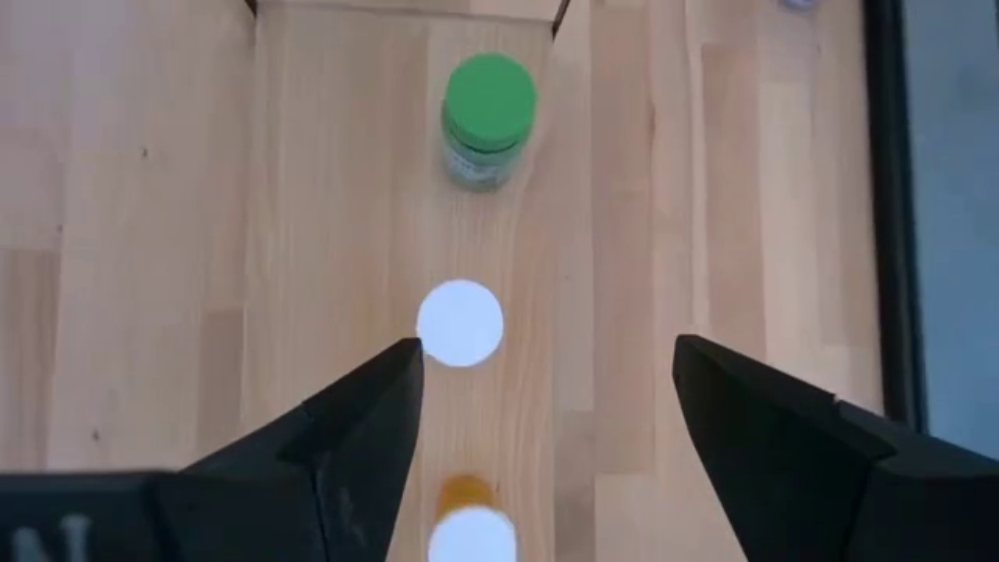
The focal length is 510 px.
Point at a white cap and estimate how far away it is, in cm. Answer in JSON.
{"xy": [473, 537], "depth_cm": 26.0}
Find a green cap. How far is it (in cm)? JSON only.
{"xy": [490, 99], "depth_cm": 24.7}
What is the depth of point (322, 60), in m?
0.333
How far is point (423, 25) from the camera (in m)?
0.343
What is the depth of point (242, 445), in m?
0.063
